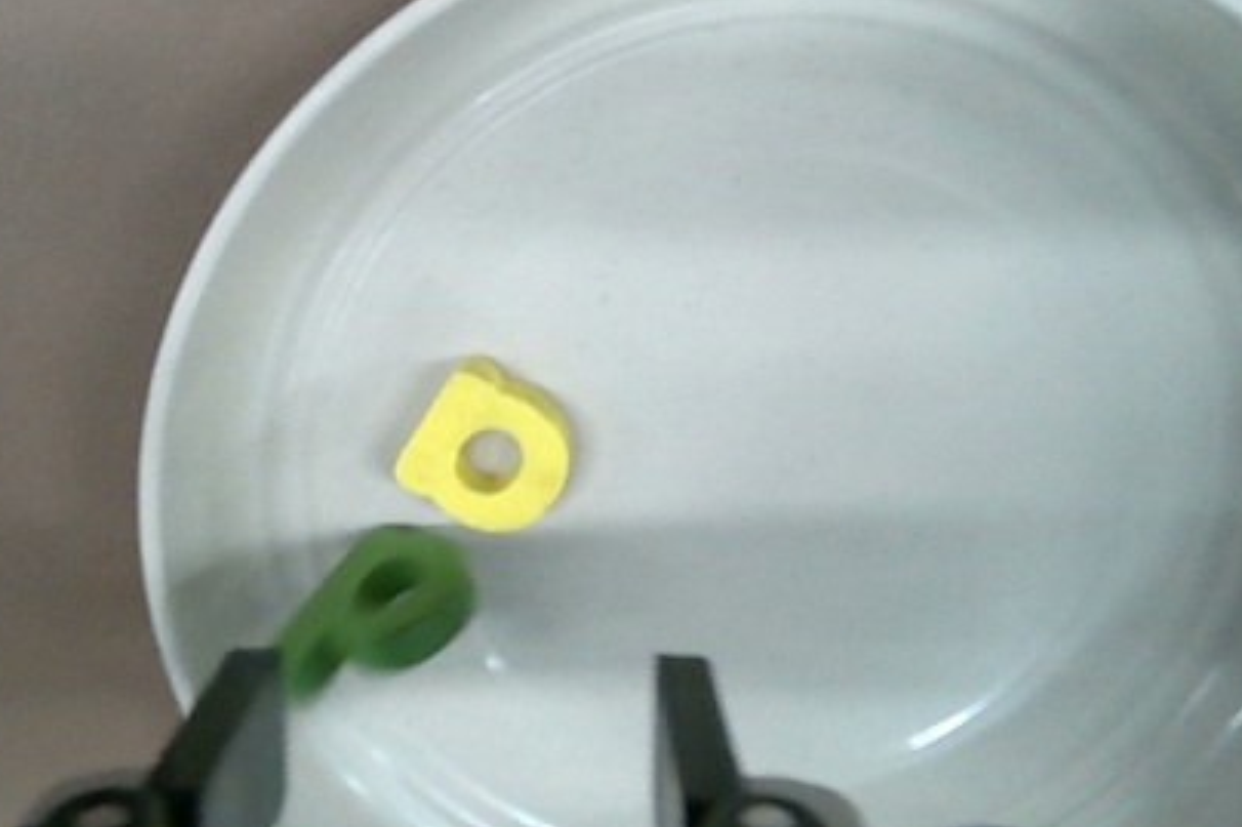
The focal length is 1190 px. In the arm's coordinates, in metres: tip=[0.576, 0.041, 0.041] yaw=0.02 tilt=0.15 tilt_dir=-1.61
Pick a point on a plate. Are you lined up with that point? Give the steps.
Plate: pixel (979, 299)
Going straight down, the gripper lands at: (487, 580)
Offset right in the image ≈ 0.079 m
Offset up in the image ≈ 0.048 m
Image right, in the arm's axes = (cos(yaw), sin(yaw)) = (cos(0.02), sin(0.02)) = (1.000, 0.020)
Image up, in the arm's axes = (-sin(yaw), cos(yaw)) = (-0.020, 1.000)
Move = offset right × image right + offset up × image up = 0.079 × (1.000, 0.020) + 0.048 × (-0.020, 1.000) = (0.078, 0.050) m
Goal = tip + move = (0.576, 0.041) + (0.078, 0.050) = (0.654, 0.091) m
Length of the move = √(0.078² + 0.050²) = 0.093 m
Lined up (within 0.02 m)? 0.093 ≥ 0.02, so no
